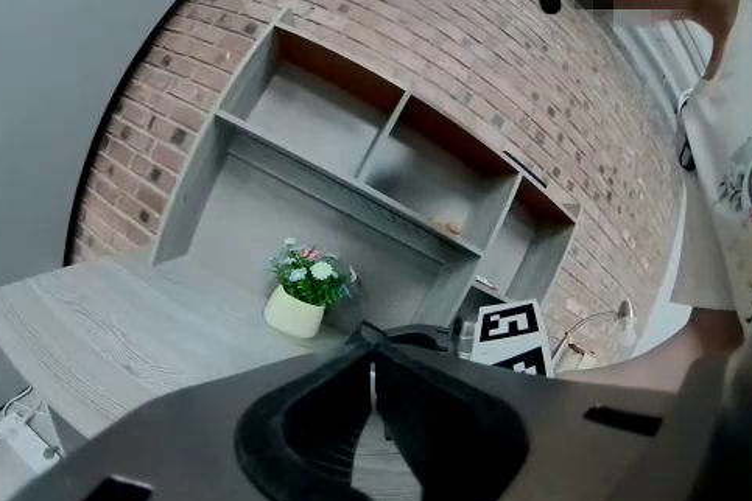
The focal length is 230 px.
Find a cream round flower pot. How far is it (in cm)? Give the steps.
Location: (287, 315)
Opposite edges: (268, 302), (318, 328)
Size in pixels = sqrt((318 - 268)**2 + (328 - 302)**2) = 56 px
Real size ~ 11.7 cm
Depth = focal length * real size / size in pixels = 230 * 11.7 / 56 = 48.1 cm
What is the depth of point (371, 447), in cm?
26.7
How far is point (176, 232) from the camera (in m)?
0.416
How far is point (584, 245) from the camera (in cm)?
71.0
